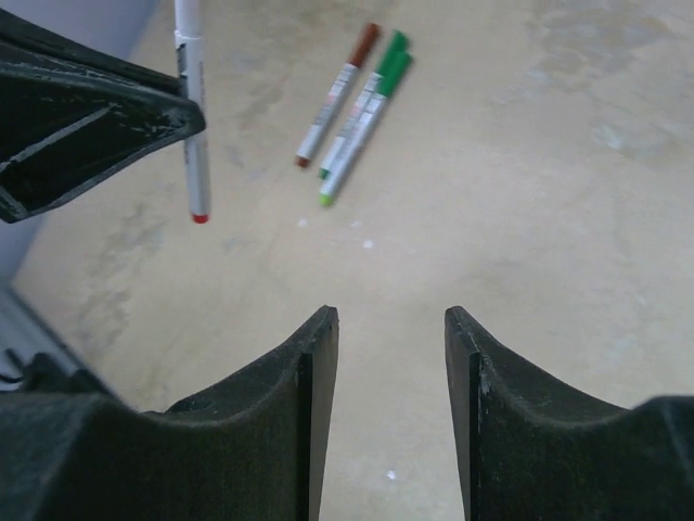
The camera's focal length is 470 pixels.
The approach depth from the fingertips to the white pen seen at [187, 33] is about 10.0 cm.
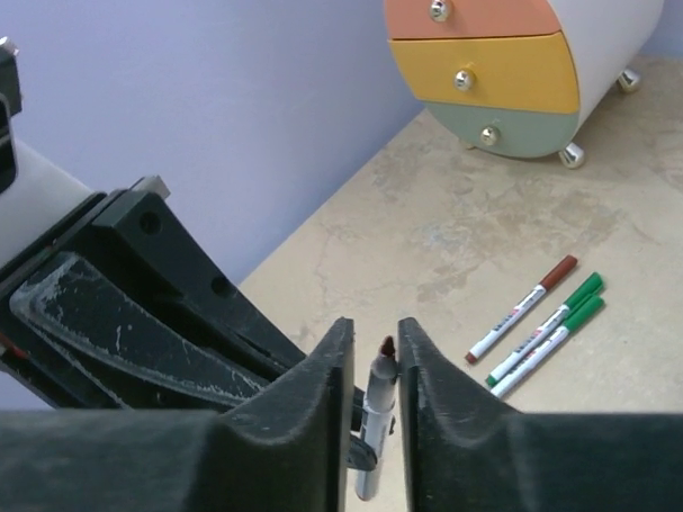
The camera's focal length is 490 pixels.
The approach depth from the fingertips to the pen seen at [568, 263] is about 21.6 cm.
